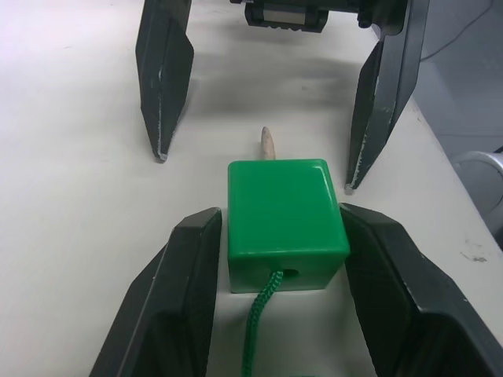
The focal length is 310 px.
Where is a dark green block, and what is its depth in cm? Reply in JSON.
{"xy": [284, 219], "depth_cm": 8.0}
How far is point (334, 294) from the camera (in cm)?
9.3
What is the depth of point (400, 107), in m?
0.102
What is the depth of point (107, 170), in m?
0.120
